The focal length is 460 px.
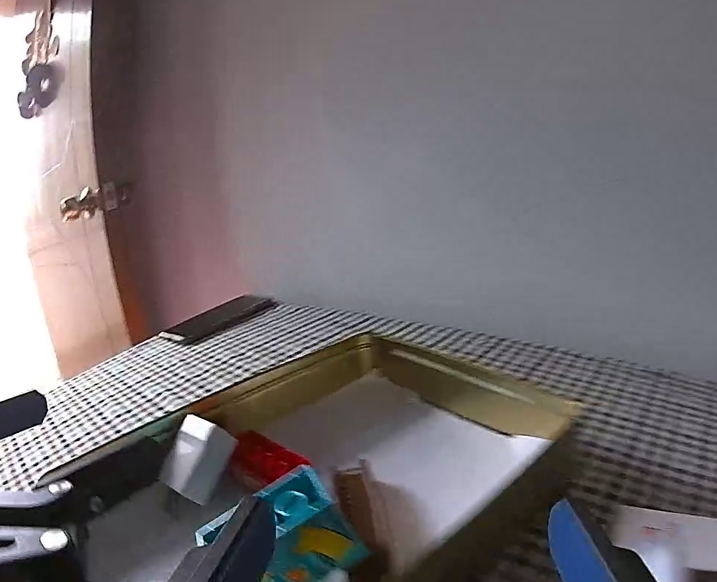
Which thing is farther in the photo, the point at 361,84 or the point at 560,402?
the point at 361,84

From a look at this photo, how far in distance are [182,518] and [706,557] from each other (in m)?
0.28

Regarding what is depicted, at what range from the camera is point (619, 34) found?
0.32 meters

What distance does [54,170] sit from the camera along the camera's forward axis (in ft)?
2.93

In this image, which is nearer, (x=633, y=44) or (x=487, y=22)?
(x=633, y=44)

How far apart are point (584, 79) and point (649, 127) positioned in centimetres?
7.4

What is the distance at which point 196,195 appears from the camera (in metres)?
0.76

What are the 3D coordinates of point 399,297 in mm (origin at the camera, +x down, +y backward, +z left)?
(8, -553, -49)

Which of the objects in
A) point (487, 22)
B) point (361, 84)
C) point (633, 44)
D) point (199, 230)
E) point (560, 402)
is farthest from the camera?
point (199, 230)

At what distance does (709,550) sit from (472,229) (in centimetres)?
38.2

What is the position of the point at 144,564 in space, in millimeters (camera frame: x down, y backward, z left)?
(140, -195, 123)

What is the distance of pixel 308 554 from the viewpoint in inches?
6.29

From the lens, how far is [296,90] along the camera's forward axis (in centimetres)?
57.2

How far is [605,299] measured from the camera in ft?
1.29

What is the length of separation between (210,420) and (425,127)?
14.38 inches

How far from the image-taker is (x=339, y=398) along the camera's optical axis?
349mm

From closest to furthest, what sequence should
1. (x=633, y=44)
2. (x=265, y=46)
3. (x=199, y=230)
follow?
(x=633, y=44), (x=265, y=46), (x=199, y=230)

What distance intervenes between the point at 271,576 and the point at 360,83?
1.669ft

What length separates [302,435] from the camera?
12.12 inches

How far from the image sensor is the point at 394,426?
309mm

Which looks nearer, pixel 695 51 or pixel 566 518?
pixel 566 518

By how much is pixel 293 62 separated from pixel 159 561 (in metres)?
0.58

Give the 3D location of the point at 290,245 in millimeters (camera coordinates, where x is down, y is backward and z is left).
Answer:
(-67, -649, 98)
